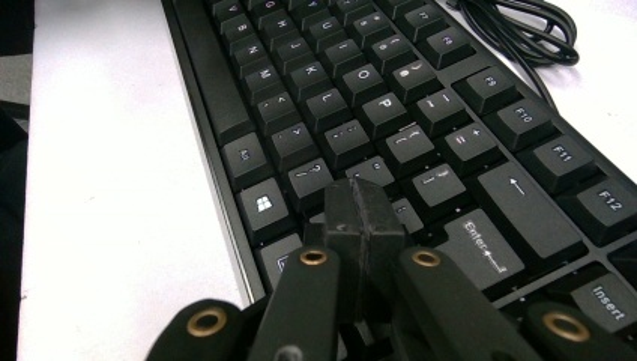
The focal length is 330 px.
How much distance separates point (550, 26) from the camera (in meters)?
0.156

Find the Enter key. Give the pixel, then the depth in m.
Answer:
[484,248], 0.099 m

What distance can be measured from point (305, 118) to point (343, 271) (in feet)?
0.271

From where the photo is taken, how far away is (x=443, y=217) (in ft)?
0.357

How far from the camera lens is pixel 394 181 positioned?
115mm

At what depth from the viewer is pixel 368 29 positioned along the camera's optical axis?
152 mm

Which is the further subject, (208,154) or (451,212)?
(208,154)

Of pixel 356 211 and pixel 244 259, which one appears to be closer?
pixel 356 211

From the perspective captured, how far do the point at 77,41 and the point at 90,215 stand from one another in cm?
13.8

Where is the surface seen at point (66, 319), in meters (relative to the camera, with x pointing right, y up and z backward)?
(-0.097, -0.054, -0.125)

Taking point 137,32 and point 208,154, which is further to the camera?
point 137,32

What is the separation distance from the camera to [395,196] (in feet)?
0.378

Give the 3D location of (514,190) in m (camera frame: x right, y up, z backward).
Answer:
(0.064, -0.003, -0.106)

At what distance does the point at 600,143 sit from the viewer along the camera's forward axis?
5.09 inches

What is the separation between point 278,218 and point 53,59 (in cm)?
20.2

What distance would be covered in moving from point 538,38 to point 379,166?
111mm

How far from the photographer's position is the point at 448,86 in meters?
0.133

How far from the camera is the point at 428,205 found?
0.108 meters
